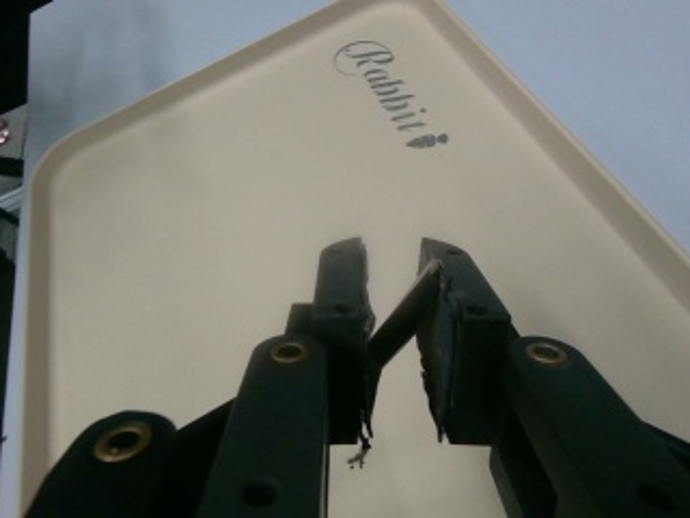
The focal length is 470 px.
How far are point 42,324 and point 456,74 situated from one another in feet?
0.816

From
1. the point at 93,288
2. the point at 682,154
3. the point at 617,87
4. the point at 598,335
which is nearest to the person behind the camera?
the point at 598,335

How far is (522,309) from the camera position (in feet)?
0.587

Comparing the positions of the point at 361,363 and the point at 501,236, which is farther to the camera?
the point at 501,236

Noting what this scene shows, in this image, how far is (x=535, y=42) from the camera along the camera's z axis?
247 mm

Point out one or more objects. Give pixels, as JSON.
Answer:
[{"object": "handle", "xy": [402, 318]}]

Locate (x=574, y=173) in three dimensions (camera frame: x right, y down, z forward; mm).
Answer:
(97, -36, 197)

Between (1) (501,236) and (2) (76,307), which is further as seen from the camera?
(2) (76,307)

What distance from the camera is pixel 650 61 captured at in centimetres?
22.2

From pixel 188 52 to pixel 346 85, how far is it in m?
0.135

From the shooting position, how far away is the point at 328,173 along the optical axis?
23.8 centimetres

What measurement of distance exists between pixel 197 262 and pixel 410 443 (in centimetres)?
13.3

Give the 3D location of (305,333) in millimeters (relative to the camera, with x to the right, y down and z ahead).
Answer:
(-7, 13, 82)

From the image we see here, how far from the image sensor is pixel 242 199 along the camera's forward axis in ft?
0.802

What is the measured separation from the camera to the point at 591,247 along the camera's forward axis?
0.183m

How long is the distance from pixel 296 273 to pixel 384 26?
0.168 m

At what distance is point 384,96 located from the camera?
0.832ft

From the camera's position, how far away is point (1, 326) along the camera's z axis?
307mm
